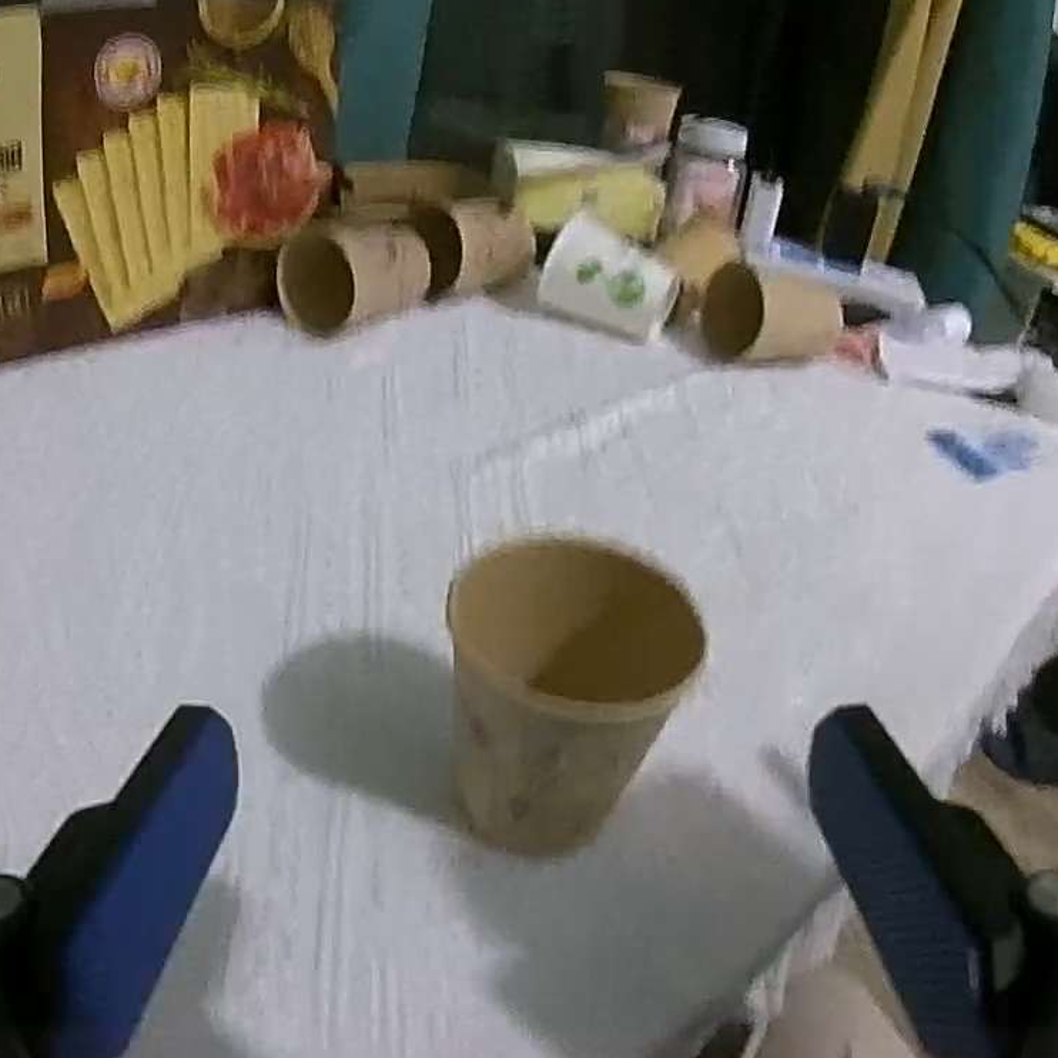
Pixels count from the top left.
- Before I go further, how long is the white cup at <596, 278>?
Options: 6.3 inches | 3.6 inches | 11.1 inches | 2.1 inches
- 3.6 inches
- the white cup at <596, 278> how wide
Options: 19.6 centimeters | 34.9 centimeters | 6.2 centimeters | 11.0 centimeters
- 6.2 centimeters
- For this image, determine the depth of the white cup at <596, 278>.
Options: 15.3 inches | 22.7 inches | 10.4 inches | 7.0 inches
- 22.7 inches
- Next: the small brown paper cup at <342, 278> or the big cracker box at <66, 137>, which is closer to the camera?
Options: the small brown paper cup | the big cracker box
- the big cracker box
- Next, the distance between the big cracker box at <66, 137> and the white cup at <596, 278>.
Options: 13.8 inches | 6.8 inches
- 13.8 inches
